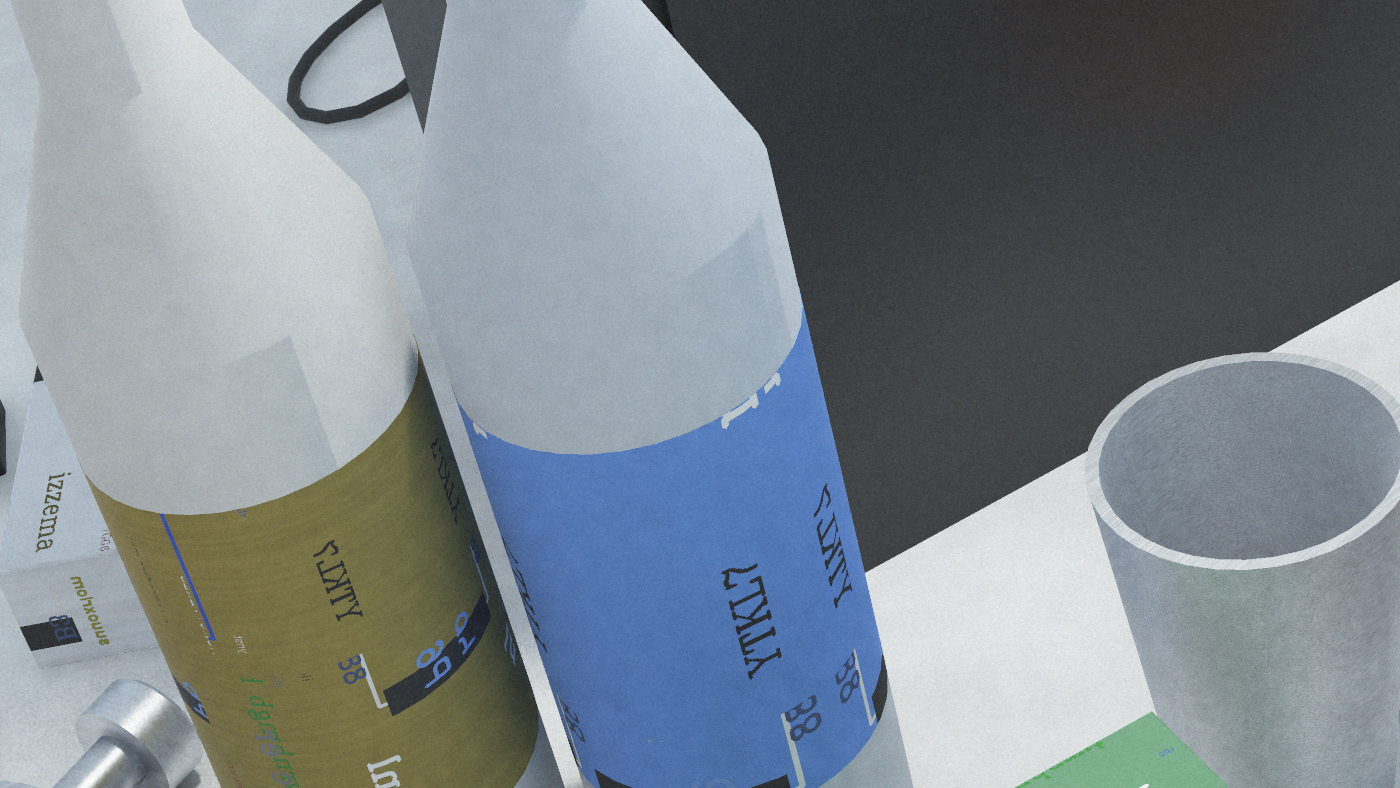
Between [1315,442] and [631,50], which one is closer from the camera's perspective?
[631,50]

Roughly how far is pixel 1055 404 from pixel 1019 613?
0.061 metres

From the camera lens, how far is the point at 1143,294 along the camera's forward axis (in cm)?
79.3

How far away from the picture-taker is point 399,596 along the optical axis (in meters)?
0.651

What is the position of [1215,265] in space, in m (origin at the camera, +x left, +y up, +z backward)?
(-0.136, 0.034, -0.801)

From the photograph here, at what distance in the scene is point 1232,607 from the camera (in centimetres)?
62.8

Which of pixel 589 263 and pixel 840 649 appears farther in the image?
pixel 840 649

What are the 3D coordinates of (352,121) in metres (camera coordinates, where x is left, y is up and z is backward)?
(0.116, 0.091, -1.014)

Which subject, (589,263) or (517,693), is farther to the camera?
(517,693)

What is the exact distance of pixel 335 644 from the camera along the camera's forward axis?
2.126ft

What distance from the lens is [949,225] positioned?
2.454ft

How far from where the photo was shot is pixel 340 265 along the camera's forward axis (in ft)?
2.008

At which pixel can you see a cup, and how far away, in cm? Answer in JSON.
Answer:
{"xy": [1271, 627], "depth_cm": 63.0}

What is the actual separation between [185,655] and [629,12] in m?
0.179

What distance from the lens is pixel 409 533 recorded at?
64.7 centimetres

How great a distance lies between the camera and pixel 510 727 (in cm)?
69.5

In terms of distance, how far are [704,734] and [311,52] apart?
0.450 metres

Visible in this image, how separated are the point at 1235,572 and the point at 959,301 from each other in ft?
0.527
